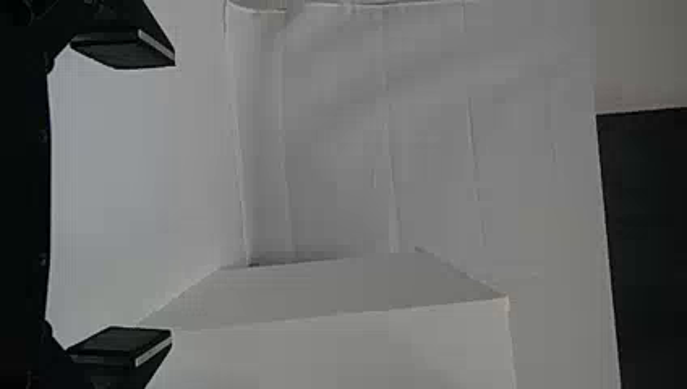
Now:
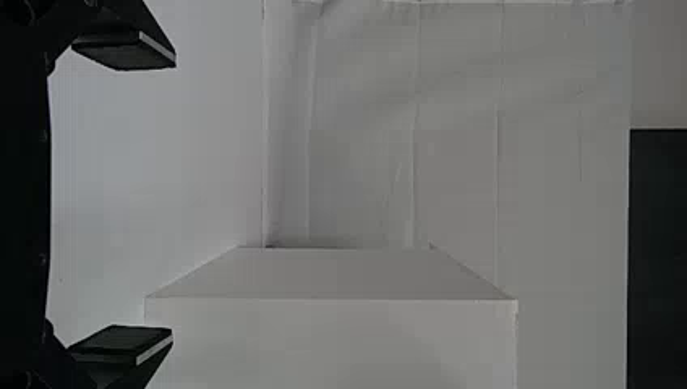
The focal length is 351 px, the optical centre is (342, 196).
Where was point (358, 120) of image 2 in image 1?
[332, 128]
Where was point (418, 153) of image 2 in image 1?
[395, 155]
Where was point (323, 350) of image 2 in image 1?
[315, 372]
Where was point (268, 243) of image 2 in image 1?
[251, 262]
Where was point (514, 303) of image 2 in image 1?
[505, 301]
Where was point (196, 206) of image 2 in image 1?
[168, 232]
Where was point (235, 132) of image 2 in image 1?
[205, 150]
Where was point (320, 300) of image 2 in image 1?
[306, 320]
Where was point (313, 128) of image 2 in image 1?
[286, 140]
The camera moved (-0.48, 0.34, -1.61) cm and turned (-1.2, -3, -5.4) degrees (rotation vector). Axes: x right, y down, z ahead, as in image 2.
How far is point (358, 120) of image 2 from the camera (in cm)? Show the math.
In image 1: (332, 128)
Lens distortion: small
With the camera's turn undone = (332, 128) rotated by (1.2, 3, 5.4) degrees = (357, 121)
Shift in x = 357 - 358 = -1 px, too small to triangulate
Depth by eye ≈ 96.0 cm
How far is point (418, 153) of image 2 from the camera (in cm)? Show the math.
In image 1: (395, 155)
Lens distortion: small
With the camera's turn undone = (395, 155) rotated by (1.2, 3, 5.4) degrees = (418, 153)
Shift in x = 418 - 418 = 0 px, too small to triangulate
Depth by eye ≈ 96.0 cm
